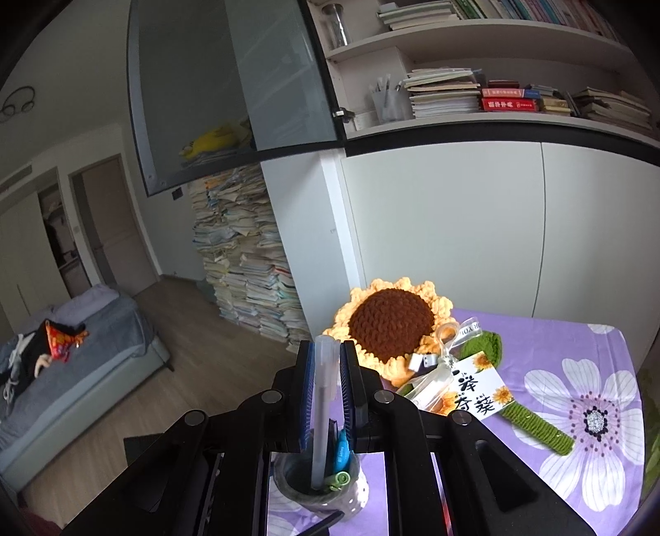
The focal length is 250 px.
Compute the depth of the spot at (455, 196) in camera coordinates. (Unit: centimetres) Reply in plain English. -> Measured from the camera, the spot at (455, 196) is 52.1 centimetres away.
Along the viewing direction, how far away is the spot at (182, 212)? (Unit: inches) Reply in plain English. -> In this image, the depth of the spot at (182, 212) is roughly 80.7 inches.
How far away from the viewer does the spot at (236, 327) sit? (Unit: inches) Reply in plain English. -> From the lens, the spot at (236, 327) is about 61.6 inches away.
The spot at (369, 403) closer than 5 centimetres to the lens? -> no
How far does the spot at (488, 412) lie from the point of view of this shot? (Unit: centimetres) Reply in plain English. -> The z-distance from the camera to the spot at (488, 412) is 21.9 centimetres.
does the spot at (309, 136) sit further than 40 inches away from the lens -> no
